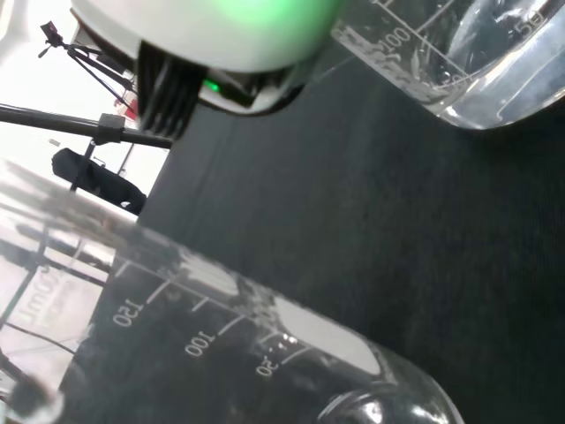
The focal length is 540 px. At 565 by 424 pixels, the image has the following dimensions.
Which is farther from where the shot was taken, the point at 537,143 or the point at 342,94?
the point at 342,94

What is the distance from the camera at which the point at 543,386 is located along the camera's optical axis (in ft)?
0.298

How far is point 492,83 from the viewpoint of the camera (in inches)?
4.74

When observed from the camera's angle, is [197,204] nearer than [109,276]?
No

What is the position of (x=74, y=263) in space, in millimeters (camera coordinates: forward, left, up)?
(72, 28, -7)

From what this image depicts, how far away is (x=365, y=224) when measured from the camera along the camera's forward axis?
0.168m

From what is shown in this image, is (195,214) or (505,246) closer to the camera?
(505,246)

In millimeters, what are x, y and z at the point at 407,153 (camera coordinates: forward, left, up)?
(167, -38, 18)

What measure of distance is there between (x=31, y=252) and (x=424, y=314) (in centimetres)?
8.7

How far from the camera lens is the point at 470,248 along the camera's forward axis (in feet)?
0.400

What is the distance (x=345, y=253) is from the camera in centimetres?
17.0

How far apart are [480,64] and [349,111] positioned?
10.8 cm

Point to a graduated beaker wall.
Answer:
(222, 328)

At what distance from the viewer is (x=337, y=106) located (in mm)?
239

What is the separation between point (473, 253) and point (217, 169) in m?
0.286

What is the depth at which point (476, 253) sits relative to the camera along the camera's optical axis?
120 mm

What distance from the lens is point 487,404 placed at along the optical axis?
0.324 feet

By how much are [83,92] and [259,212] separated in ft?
13.367
